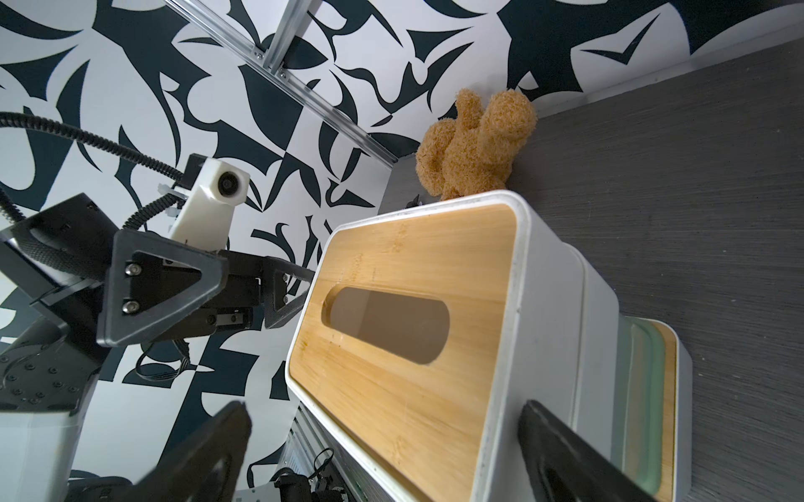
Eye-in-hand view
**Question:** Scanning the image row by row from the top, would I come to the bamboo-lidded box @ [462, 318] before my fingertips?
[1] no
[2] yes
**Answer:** 2

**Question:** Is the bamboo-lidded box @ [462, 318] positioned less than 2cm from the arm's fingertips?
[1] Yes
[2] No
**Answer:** 2

